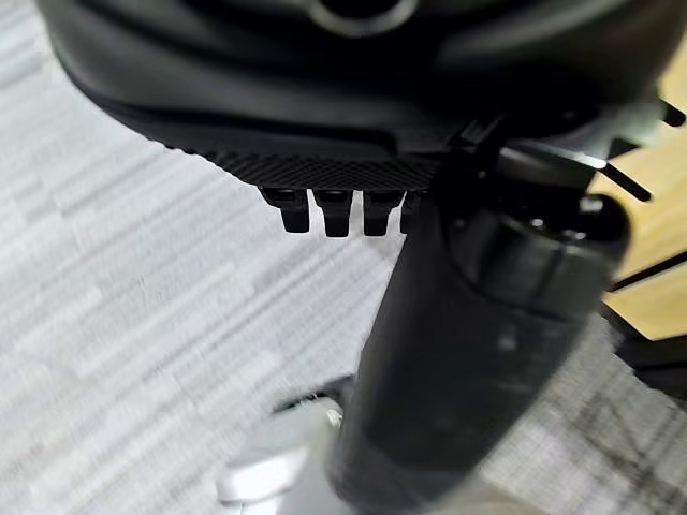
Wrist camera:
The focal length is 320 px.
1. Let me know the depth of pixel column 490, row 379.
Looks like 61 mm.
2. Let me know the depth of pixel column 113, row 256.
Looks like 673 mm.
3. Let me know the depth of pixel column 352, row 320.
Looks like 607 mm.
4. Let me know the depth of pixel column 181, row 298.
Looks like 633 mm.
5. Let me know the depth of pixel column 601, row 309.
Looks like 606 mm.
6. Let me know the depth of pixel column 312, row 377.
Looks like 572 mm.
